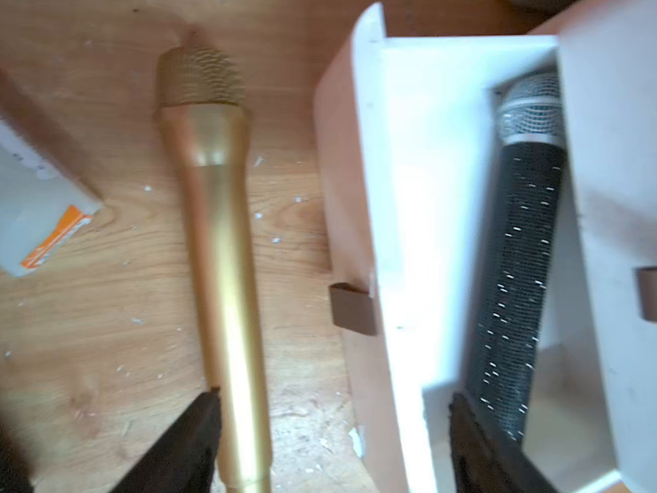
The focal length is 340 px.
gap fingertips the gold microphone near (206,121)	13.0 centimetres
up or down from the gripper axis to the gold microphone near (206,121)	up
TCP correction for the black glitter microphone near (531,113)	right 12.9 centimetres and up 4.6 centimetres
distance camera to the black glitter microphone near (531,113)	21.5 centimetres
